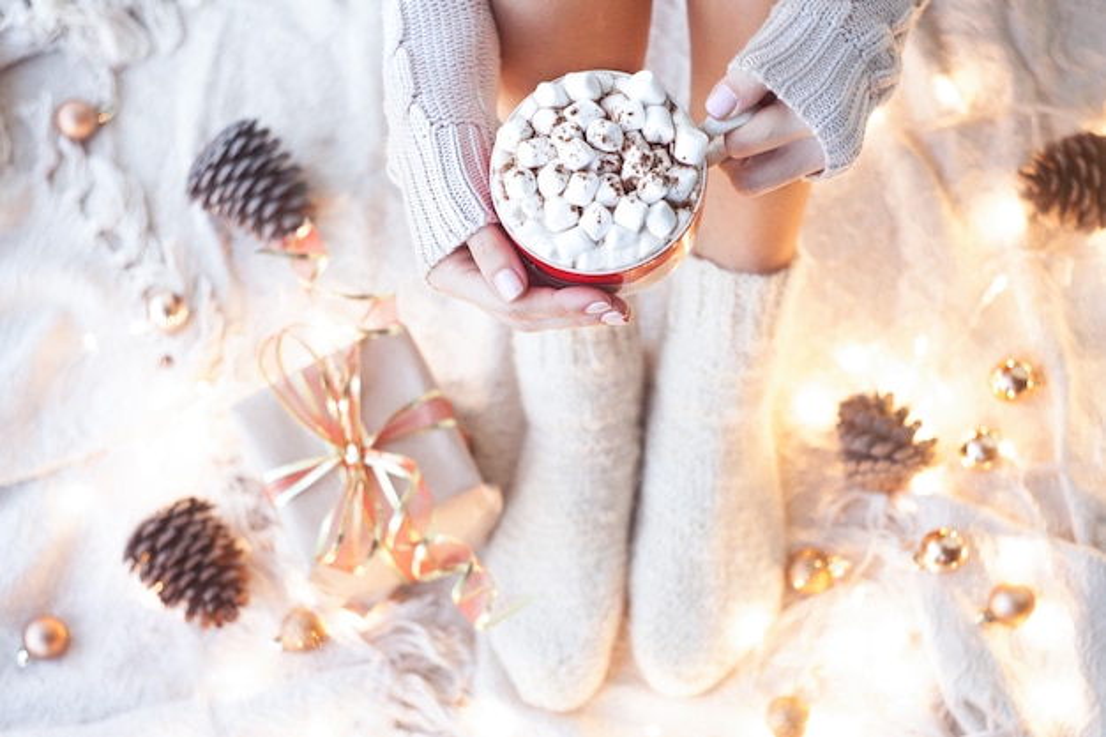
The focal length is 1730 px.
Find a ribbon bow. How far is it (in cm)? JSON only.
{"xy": [371, 469], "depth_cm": 114.1}
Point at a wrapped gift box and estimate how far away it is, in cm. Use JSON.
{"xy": [327, 492], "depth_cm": 114.0}
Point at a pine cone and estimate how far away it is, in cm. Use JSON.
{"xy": [191, 561], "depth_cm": 118.3}
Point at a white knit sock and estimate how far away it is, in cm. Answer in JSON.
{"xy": [707, 485], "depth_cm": 116.5}
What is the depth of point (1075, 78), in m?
1.251
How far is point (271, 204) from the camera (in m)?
1.254
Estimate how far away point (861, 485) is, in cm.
122.0
